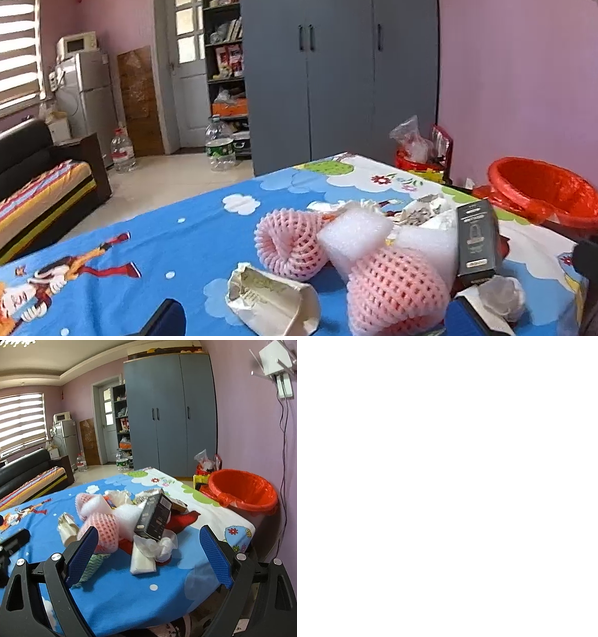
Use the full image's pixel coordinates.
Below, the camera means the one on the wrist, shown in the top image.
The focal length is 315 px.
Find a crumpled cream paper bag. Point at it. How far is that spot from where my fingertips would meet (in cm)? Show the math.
Where the fingertips would meet: pixel (314, 295), depth ~ 13.1 cm
Crumpled cream paper bag: pixel (273, 306), depth ~ 28.5 cm
Forward = object depth - fingertip depth = 28.5 - 13.1 = 15.4 cm
Right of the fingertips ~ -3.9 cm
Down from the fingertips ~ 5.3 cm
Straight-line distance = sqrt(forward**2 + right**2 + down**2) = sqrt(15.4**2 + (-3.9)**2 + 5.3**2) = 16.7 cm
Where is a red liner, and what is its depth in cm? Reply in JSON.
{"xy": [548, 194], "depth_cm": 57.1}
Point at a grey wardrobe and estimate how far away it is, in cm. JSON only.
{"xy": [337, 31], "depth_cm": 163.4}
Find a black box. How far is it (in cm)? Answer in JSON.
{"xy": [477, 242], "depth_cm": 27.6}
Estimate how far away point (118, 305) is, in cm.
31.0
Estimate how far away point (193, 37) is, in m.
2.712
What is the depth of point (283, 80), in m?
1.804
